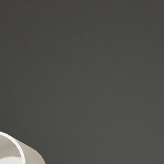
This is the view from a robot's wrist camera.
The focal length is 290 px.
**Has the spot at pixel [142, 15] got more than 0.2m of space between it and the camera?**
Yep.

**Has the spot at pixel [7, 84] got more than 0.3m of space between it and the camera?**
Yep.

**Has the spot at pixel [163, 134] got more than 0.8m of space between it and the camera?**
Nope.

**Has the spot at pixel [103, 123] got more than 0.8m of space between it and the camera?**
Nope.

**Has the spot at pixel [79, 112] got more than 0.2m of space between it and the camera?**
Yep.

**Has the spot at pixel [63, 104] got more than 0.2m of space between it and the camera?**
Yep.

